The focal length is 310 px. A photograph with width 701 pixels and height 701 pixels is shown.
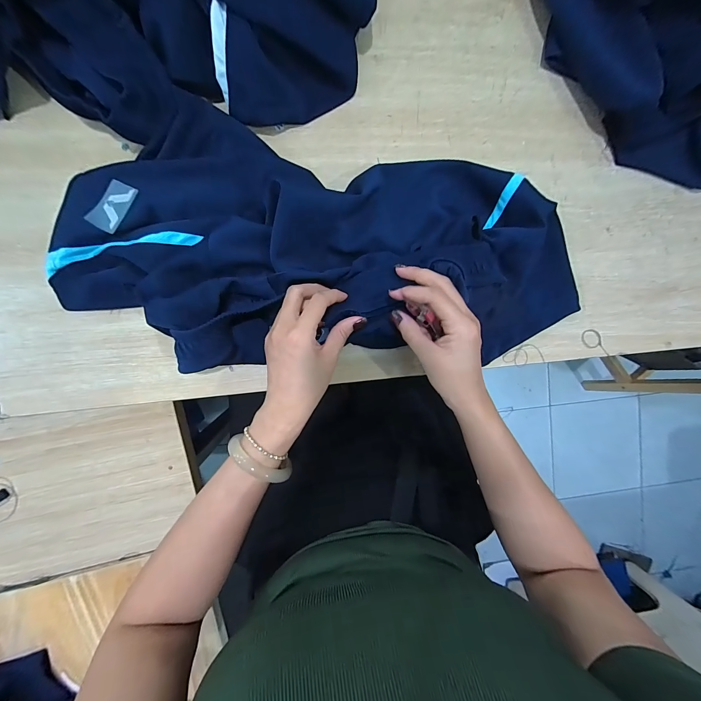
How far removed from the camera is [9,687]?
36.4 cm

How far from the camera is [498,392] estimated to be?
4.035 ft

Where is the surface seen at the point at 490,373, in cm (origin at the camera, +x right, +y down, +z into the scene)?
(55.4, 9.0, 121.3)

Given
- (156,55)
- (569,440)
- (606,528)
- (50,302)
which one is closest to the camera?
(156,55)

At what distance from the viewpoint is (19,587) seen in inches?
15.17

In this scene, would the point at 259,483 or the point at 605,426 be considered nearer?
the point at 259,483

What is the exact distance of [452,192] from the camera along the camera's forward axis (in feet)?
1.169

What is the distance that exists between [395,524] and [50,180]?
51.7cm

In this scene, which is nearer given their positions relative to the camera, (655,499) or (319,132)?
(319,132)

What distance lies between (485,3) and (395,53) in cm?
12.2

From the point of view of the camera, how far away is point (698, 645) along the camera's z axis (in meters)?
0.907

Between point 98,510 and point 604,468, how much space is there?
5.558 ft

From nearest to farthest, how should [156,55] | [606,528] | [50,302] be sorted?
[156,55], [50,302], [606,528]

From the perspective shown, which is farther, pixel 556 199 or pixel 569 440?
pixel 569 440

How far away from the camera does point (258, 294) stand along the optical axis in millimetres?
325

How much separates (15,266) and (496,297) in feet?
1.758

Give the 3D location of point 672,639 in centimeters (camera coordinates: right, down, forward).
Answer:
(98.7, 88.4, 93.8)

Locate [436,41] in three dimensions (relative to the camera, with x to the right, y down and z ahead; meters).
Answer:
(0.099, -0.358, 0.355)

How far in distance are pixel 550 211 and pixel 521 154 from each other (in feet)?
0.256

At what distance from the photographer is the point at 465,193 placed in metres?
0.355

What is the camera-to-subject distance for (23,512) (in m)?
0.387

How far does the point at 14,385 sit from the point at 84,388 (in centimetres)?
7.1

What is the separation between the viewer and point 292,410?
0.293 m
